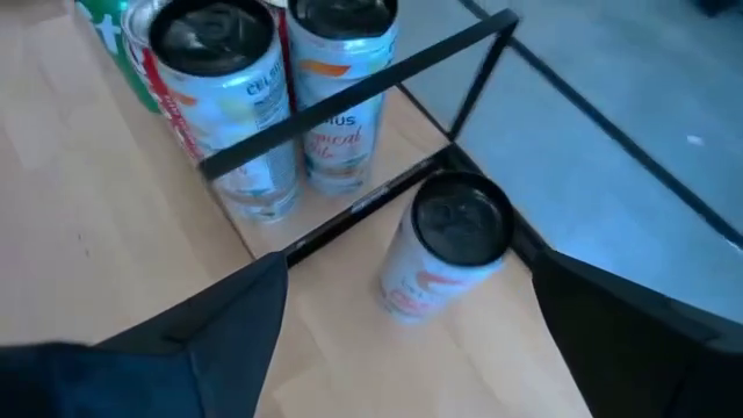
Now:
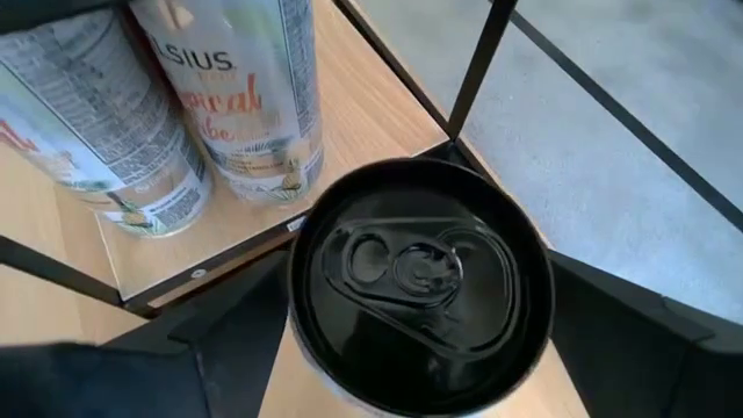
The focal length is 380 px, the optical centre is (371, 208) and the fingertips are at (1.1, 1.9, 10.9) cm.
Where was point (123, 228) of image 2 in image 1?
[256, 217]
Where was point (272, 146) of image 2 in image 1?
[356, 160]
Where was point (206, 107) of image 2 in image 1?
[329, 142]
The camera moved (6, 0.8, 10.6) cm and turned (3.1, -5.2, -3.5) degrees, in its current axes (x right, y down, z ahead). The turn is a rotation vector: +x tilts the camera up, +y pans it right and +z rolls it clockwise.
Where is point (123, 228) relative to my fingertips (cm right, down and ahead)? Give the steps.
In image 1: (256, 217)
Lens distortion: small
With the camera's turn undone = (256, 217) rotated by (-3.1, 5.2, 3.5) degrees = (292, 231)
Shift in x = 292 - 123 = 169 px
Pixels from centre = 292 - 371 = -79 px
Depth = (focal length × move right - pixels from centre × move ahead) / shift = (380 × 6 - (-79) × 10.6) / 169 = (2280 - (-837.4)) / 169 = 3117.4 / 169 = 18.4 cm
Right of the camera = (x - centre x) × depth / focal length = (123 - 371) × 18.4 / 380 = -12.0 cm
Down from the camera = (y - centre y) × depth / focal length = (228 - 208) × 18.4 / 380 = 1.0 cm
Offset = (right, down, depth) - fingertips = (-12.0, 1.0, 18.4) - (1.1, 1.9, 10.9) = (-13.1, -0.9, 7.5) cm
If I closed now, would that point be between the fingertips? no
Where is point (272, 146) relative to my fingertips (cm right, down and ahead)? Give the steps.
In image 1: (356, 160)
Lens distortion: small
With the camera's turn undone = (356, 160) rotated by (-3.1, 5.2, 3.5) degrees = (393, 181)
Shift in x = 393 - 272 = 121 px
Pixels from centre = 393 - 371 = 22 px
Depth = (focal length × move right - pixels from centre × move ahead) / shift = (380 × 6 - 22 × 10.6) / 121 = (2280 - 233.2) / 121 = 2046.8 / 121 = 16.9 cm
Right of the camera = (x - centre x) × depth / focal length = (272 - 371) × 16.9 / 380 = -4.4 cm
Down from the camera = (y - centre y) × depth / focal length = (146 - 208) × 16.9 / 380 = -2.8 cm
Offset = (right, down, depth) - fingertips = (-4.4, -2.8, 16.9) - (1.1, 1.9, 10.9) = (-5.5, -4.7, 6.0) cm
If I closed now, would that point be between the fingertips? no
